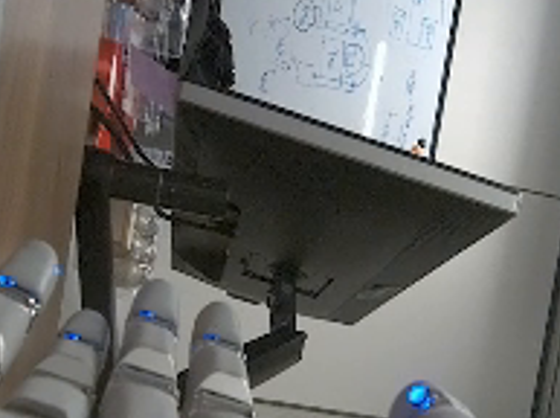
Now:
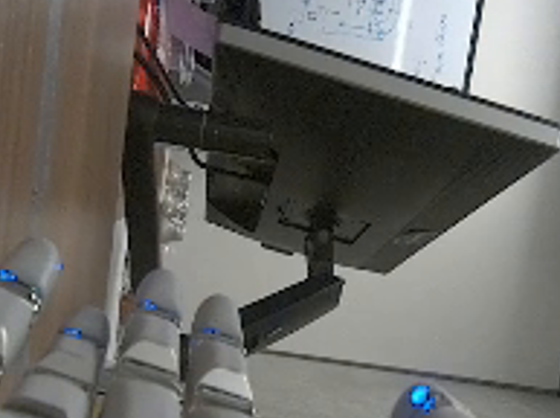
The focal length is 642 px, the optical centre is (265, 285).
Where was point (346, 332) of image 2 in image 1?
[315, 380]
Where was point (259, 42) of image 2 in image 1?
[223, 102]
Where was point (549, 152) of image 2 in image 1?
[506, 216]
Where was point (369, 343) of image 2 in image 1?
[338, 392]
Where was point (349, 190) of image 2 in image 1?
[313, 245]
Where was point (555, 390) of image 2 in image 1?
out of view
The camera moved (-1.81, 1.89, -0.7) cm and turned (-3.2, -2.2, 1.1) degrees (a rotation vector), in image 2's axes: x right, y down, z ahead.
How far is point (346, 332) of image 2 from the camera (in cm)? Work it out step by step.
Same point in image 1: (315, 380)
Lens distortion: small, but non-square pixels can throw off triangulation
Depth ~ 238.8 cm
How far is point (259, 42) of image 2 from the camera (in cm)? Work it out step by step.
Same point in image 1: (223, 102)
Lens distortion: small, but non-square pixels can throw off triangulation
Depth ~ 63.6 cm
